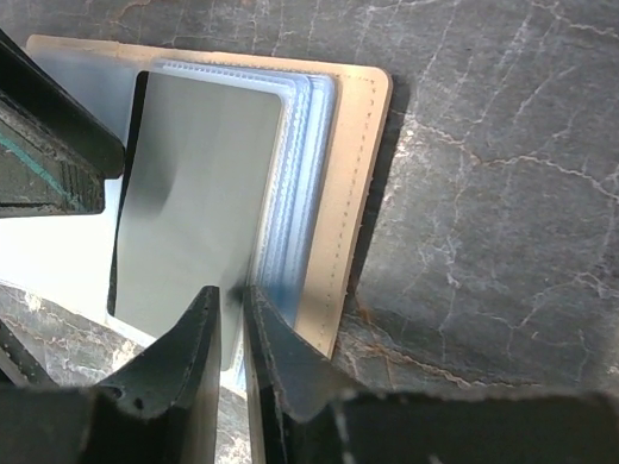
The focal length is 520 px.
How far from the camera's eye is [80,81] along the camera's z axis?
18.2cm

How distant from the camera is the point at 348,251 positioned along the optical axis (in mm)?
141

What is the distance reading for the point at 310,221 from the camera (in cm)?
14.2

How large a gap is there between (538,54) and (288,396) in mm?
101

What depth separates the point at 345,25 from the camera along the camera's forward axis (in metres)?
0.147

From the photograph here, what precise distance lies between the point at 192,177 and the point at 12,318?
131 mm

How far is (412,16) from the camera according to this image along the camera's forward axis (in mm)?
139

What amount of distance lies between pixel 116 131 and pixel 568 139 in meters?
0.133

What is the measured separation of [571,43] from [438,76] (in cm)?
2.9

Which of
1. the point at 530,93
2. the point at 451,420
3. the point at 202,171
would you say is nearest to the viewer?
the point at 451,420

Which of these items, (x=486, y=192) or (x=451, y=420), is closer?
(x=451, y=420)

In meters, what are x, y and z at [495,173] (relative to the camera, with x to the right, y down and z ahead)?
(0.044, -0.014, 0.131)

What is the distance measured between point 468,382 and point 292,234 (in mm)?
59

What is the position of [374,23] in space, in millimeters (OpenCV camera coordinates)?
(17, -57, 143)

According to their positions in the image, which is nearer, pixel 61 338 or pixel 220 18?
pixel 220 18

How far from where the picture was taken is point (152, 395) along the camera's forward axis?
0.071 meters

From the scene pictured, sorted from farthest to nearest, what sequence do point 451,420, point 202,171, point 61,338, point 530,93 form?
point 61,338
point 202,171
point 530,93
point 451,420

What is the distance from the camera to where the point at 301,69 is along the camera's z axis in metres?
0.144

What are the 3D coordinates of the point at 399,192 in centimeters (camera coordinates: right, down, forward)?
(2.3, -1.1, 14.1)

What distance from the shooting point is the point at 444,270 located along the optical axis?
0.137 meters

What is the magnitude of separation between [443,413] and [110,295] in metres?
0.163

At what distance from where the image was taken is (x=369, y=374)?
0.146 metres

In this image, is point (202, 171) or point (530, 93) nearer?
point (530, 93)
